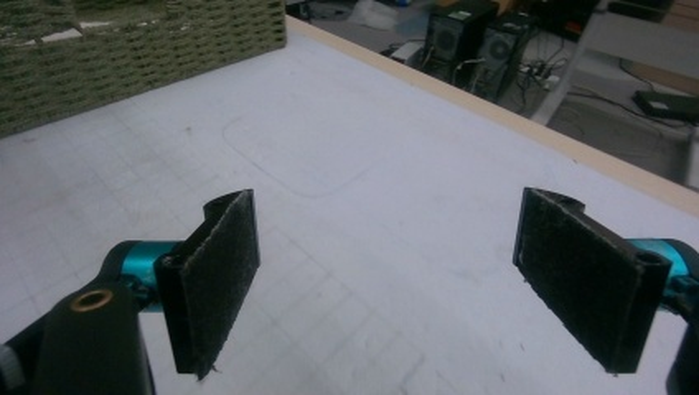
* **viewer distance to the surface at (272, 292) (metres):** 0.23
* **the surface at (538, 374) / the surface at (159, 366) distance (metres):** 0.21
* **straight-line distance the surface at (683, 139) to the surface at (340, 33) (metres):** 1.86
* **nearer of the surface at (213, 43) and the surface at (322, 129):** surface at (322, 129)
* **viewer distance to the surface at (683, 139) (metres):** 1.59
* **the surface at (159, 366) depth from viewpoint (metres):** 0.20
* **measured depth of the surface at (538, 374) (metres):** 0.20
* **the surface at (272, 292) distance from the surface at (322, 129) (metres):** 0.19
